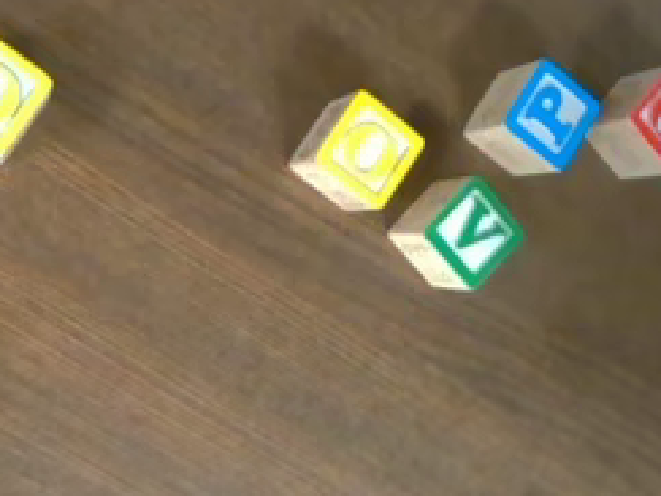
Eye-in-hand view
So how far away from us is point x=277, y=402 in this picture? Answer in a sentence. -> Point x=277, y=402 lies at roughly 32.8 centimetres from the camera.
So which is further, point x=112, y=283 or point x=578, y=453? Answer in a sentence. -> When point x=112, y=283 and point x=578, y=453 are compared by camera distance, the farther is point x=578, y=453.
camera to point x=421, y=109 distance pls
Answer in a sentence. -> In camera coordinates, point x=421, y=109 has a depth of 34.7 centimetres.
Estimate depth: point x=502, y=207. Answer in a sentence. -> Point x=502, y=207 has a depth from the camera of 32.5 centimetres.
